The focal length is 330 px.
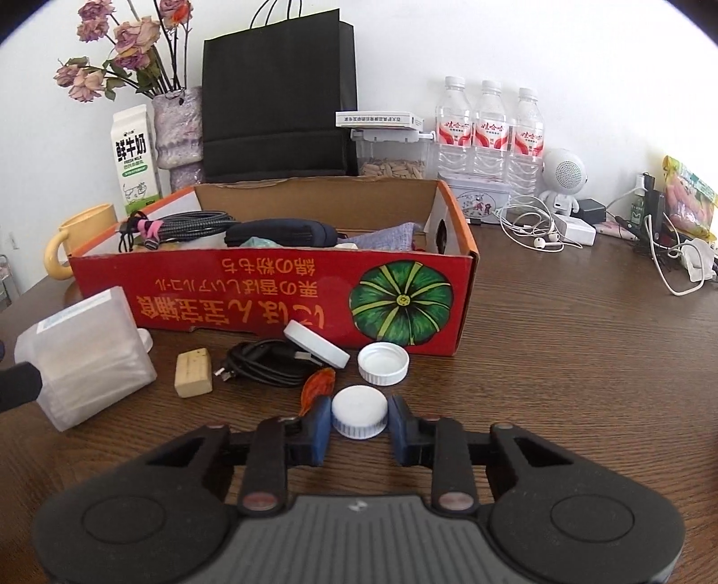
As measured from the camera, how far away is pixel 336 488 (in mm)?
139

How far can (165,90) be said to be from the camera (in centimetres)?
40.9

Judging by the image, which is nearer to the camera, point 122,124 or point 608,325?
point 608,325

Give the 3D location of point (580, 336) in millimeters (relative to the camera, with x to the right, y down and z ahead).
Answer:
(179, 10, 229)

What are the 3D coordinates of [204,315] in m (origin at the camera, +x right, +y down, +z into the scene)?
(-0.110, -0.006, 0.220)

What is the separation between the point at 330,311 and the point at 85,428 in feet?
0.60

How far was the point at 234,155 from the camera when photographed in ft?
1.58

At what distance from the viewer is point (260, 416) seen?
6.80 inches

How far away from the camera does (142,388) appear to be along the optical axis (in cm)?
18.5

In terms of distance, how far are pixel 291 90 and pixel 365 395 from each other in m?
0.48

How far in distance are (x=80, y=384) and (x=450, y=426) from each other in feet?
0.65

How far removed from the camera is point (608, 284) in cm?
30.8

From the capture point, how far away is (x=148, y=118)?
430 millimetres

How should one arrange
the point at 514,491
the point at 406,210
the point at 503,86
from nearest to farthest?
the point at 514,491 < the point at 406,210 < the point at 503,86

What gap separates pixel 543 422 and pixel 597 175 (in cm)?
57.3

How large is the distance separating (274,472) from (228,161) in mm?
563

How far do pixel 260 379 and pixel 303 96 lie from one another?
440 mm

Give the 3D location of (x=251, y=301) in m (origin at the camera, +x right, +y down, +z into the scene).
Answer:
(-0.069, -0.015, 0.206)

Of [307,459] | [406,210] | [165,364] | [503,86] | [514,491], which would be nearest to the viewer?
[514,491]

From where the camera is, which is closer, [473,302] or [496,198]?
[473,302]

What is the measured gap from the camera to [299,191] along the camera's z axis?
1.248 feet

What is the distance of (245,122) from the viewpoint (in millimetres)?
448

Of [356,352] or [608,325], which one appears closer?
[356,352]
